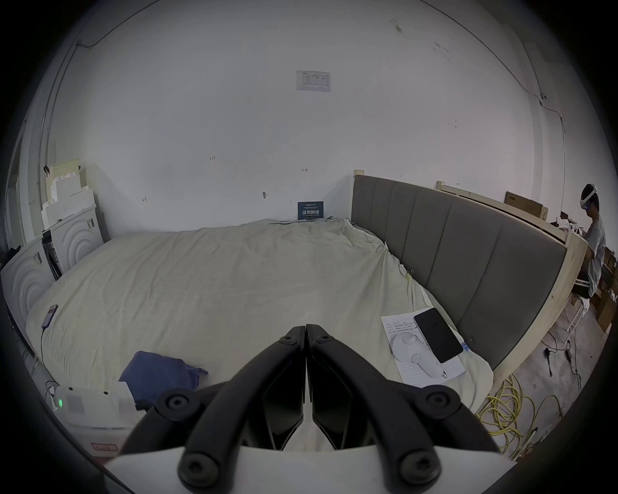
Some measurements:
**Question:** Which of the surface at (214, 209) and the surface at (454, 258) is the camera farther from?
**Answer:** The surface at (214, 209).

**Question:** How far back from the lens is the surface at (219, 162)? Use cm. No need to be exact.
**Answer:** 103 cm.

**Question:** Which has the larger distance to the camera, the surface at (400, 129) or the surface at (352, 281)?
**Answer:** The surface at (400, 129).

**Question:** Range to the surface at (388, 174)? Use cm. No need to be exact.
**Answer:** 122 cm.

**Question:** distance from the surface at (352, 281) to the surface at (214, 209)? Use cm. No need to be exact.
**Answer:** 106 cm.

